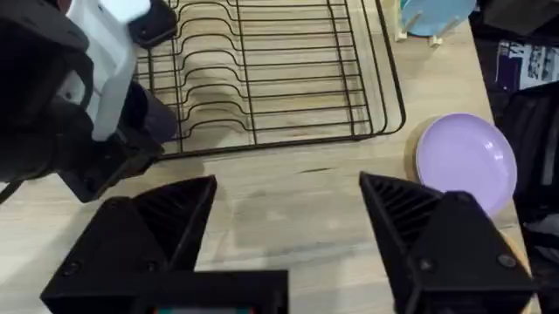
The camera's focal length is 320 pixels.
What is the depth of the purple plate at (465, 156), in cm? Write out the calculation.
True span ≈ 17.3 cm
Opposite edges: (422, 137), (515, 181)
Span in the image = √((515 - 422)² + (181 - 137)²) = 103 px
Depth = focal length · true span / span in the image = 320 · 17.3 / 103 = 53.7 cm
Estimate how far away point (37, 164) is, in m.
0.21
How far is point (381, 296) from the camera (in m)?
0.48
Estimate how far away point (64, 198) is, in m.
0.45
